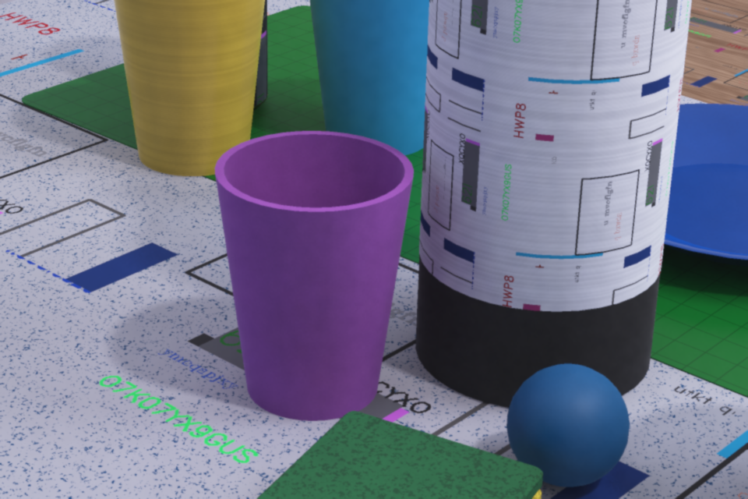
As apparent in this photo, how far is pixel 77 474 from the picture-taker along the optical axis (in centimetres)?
54.6

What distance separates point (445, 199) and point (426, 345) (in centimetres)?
6.2

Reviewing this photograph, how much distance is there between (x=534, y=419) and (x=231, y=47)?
273 mm

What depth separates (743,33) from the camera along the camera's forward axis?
10.973 ft

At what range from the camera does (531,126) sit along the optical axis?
1.773 ft

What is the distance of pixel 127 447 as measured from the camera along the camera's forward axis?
56.2 centimetres

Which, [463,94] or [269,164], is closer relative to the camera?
[463,94]

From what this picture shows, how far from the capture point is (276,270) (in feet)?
1.794

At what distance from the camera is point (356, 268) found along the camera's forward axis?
54.8 cm

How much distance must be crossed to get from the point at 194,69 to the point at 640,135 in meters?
0.249

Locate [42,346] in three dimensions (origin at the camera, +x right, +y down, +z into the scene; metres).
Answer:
(-0.123, 0.036, 0.620)

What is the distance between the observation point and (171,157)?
75.5 cm

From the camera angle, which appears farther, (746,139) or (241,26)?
(746,139)

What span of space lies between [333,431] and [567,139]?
0.121 metres

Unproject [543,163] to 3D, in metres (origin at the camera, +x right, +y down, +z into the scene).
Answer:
(0.055, -0.028, 0.545)

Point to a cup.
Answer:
(313, 265)

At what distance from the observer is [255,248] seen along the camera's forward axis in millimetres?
547
